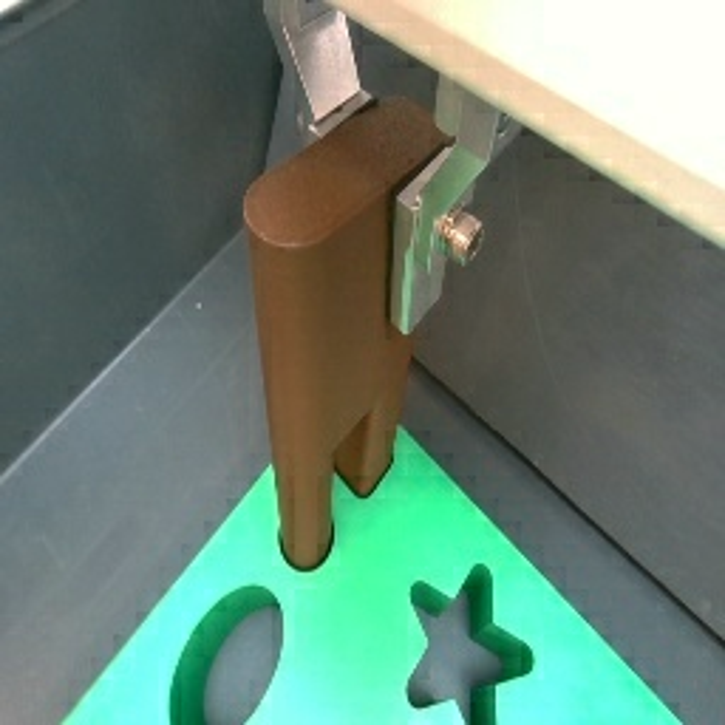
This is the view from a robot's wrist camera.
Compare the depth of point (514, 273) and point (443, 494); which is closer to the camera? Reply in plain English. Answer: Point (443, 494) is closest.
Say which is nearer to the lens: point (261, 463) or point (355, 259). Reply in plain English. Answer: Point (355, 259) is nearer the lens.
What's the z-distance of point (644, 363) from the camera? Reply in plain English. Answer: It's roughly 23.7 cm from the lens.
